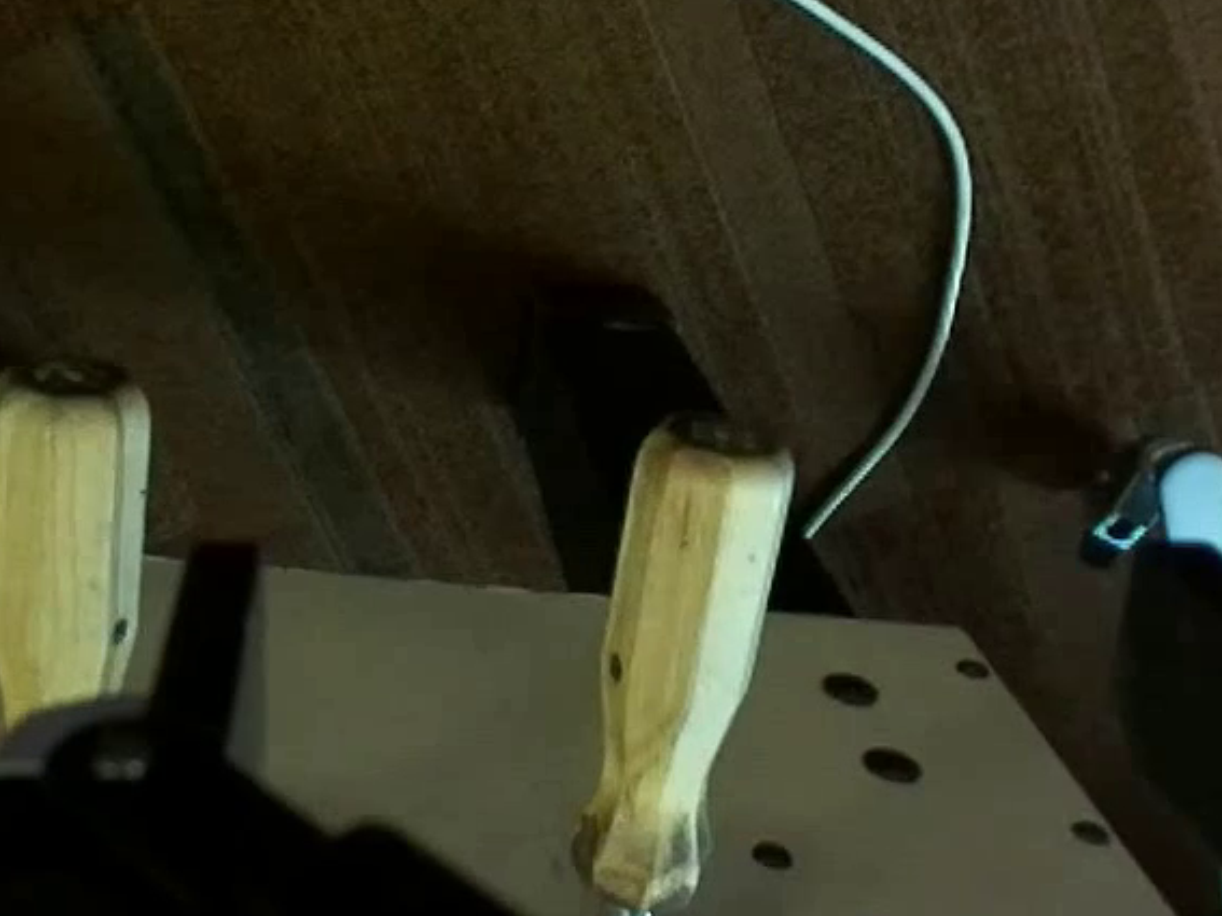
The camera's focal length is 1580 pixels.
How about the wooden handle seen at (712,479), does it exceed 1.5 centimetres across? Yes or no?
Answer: yes
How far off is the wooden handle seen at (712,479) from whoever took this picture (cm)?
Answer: About 35.0 centimetres from the camera.
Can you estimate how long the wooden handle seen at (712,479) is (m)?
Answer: I'd guess 0.125 metres.
